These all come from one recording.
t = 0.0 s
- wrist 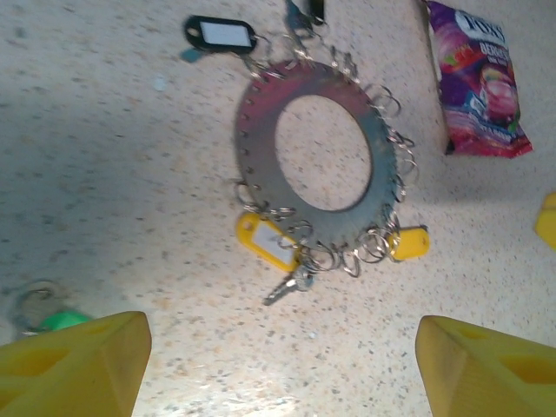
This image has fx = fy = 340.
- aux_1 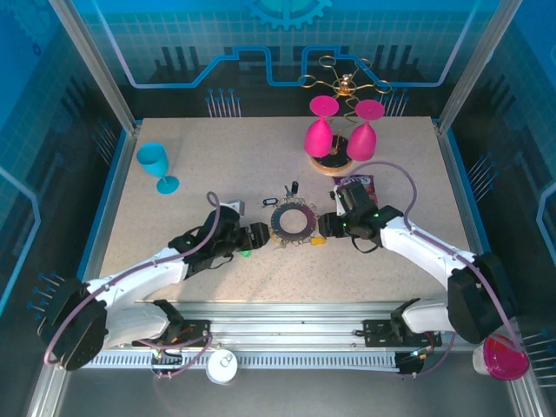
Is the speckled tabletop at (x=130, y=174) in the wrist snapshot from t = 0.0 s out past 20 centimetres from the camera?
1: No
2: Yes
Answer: 1
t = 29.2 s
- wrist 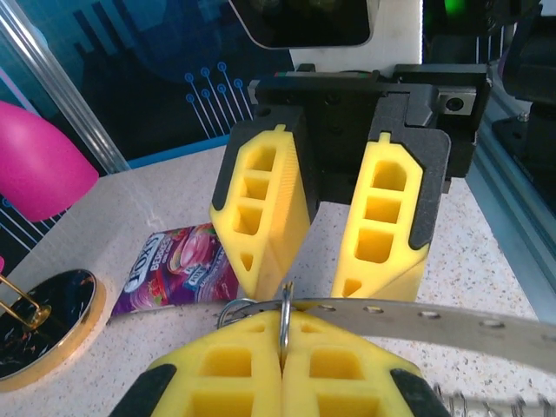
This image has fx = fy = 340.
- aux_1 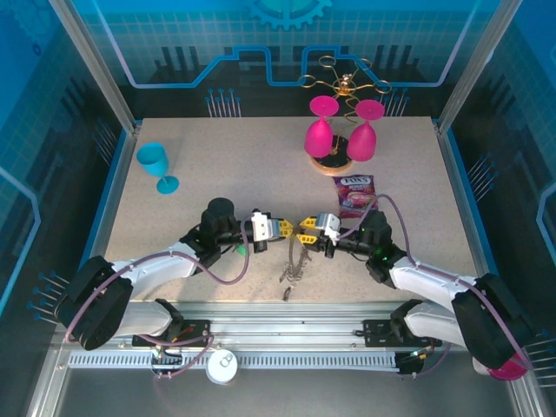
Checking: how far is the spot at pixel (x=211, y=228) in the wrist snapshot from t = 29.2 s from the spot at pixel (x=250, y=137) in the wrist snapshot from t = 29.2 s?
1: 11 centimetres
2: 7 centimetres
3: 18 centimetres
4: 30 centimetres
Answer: 4
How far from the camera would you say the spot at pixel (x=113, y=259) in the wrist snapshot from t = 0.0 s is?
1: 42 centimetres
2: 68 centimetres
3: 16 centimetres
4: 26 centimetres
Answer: 3
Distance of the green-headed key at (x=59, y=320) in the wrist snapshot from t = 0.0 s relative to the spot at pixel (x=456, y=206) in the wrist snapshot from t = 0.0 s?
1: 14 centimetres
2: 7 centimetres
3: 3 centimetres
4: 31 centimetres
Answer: 4
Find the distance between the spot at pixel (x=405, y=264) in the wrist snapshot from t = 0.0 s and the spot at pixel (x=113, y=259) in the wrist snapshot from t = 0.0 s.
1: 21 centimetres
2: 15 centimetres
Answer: 1
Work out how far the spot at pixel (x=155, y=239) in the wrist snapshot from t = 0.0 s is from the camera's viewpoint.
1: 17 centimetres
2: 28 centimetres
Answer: 1
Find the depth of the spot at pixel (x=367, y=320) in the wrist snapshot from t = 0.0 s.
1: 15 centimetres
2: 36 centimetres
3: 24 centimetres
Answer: 3
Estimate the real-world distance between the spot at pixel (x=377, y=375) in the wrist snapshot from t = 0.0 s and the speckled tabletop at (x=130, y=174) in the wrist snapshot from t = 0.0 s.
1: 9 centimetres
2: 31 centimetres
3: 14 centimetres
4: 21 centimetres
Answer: 4
